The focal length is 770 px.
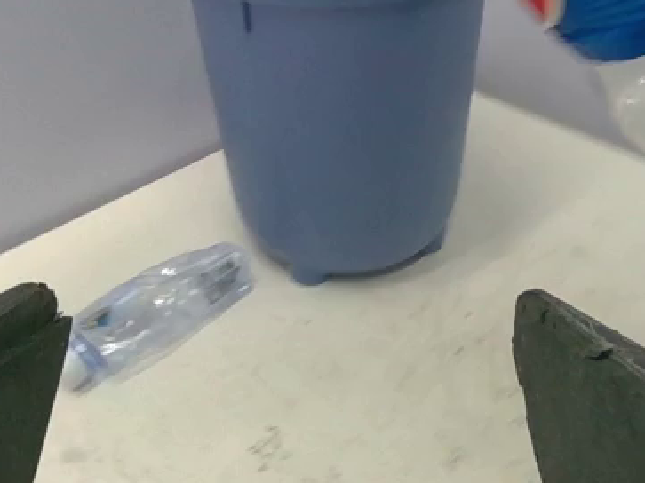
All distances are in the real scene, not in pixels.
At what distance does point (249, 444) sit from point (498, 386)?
18.8 centimetres

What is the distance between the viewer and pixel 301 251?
0.653 m

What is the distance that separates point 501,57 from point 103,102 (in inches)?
19.44

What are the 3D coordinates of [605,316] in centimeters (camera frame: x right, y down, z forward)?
(22.9, 6.1, 62.8)

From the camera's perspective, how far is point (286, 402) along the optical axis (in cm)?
57.3

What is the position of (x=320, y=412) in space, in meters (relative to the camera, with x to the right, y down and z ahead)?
(-0.002, 0.124, 0.564)

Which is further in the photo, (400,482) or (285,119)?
(285,119)

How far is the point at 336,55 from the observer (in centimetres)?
51.5

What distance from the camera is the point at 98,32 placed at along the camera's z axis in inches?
27.59

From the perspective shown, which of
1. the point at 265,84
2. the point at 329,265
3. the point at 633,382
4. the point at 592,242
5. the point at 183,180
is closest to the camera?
the point at 633,382

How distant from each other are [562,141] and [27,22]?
21.94 inches

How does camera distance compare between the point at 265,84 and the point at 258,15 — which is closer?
the point at 258,15

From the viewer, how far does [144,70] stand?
75.2 cm

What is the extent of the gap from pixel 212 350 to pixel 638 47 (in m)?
0.505

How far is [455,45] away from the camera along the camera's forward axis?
542 millimetres

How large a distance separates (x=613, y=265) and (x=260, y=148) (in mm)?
326

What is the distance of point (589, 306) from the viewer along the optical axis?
0.637 m

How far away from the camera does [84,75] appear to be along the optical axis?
0.710 meters

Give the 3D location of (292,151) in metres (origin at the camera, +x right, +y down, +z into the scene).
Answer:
(-0.023, -0.068, 0.582)

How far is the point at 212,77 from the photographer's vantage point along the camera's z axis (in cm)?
59.4

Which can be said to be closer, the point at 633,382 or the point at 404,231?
the point at 633,382

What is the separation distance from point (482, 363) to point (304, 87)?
0.817 feet

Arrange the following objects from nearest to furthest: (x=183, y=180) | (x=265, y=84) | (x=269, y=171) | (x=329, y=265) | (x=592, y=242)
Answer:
(x=265, y=84) → (x=269, y=171) → (x=329, y=265) → (x=592, y=242) → (x=183, y=180)
